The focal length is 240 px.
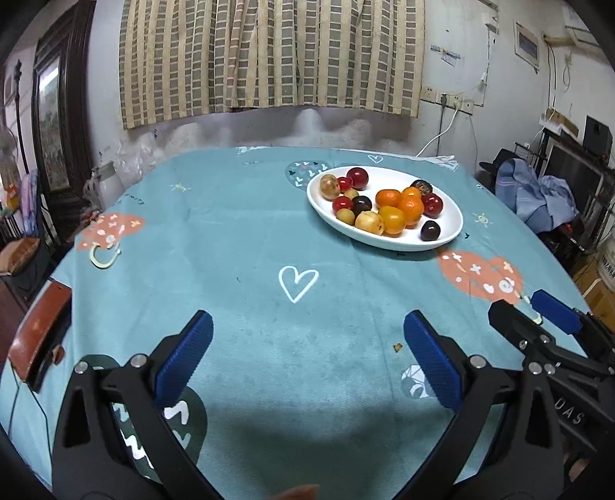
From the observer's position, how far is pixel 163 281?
23.7cm

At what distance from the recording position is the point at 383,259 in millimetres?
281

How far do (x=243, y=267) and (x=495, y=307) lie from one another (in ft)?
0.81

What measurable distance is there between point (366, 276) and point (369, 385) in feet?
0.41

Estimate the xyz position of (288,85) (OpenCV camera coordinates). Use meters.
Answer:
(-0.078, -0.637, 0.796)

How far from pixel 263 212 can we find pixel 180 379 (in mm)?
306

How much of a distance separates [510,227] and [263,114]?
3.426 feet

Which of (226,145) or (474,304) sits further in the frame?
(226,145)

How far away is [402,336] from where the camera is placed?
0.642ft

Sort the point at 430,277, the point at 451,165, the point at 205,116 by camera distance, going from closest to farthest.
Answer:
the point at 430,277 < the point at 451,165 < the point at 205,116

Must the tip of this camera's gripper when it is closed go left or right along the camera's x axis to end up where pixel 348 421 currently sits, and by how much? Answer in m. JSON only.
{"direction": "right", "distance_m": 0.031}

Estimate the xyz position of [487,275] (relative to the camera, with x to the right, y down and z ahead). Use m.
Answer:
(0.246, 0.043, 0.253)

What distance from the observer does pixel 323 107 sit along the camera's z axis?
0.96 m

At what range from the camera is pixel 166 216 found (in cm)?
33.9

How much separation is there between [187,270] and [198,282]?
1.07 inches

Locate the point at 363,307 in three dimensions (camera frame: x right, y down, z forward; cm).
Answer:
(5.6, 6.3, 22.5)

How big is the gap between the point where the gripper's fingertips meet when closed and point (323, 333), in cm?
8.6

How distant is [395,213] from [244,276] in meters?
0.21

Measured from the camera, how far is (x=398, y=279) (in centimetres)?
25.4

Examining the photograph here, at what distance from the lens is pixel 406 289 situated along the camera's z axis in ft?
0.80

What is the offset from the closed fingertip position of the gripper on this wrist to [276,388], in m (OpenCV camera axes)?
(-0.024, 0.078, 0.029)

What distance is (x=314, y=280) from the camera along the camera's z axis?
25.4cm

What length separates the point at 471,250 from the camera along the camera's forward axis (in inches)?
11.61

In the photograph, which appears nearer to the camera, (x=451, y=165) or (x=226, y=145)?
(x=451, y=165)

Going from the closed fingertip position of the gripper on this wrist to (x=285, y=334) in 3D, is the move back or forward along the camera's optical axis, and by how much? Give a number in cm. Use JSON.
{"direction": "forward", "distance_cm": 7.0}

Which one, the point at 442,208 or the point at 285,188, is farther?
the point at 285,188

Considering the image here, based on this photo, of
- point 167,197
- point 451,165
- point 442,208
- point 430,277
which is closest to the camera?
point 430,277
